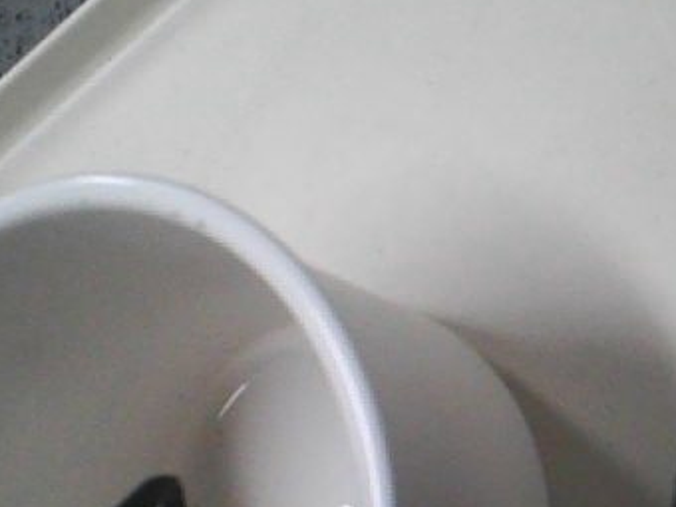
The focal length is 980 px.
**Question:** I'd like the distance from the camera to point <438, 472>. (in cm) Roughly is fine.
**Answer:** 12 centimeters.

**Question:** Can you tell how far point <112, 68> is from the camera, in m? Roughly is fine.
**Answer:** 0.26 meters.

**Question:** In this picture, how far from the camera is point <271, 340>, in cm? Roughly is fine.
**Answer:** 21 centimeters.

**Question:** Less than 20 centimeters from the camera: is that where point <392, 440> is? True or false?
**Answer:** True.

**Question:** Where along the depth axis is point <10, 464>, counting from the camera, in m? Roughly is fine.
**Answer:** 0.18 meters.

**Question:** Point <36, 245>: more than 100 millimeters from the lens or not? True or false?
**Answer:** True.

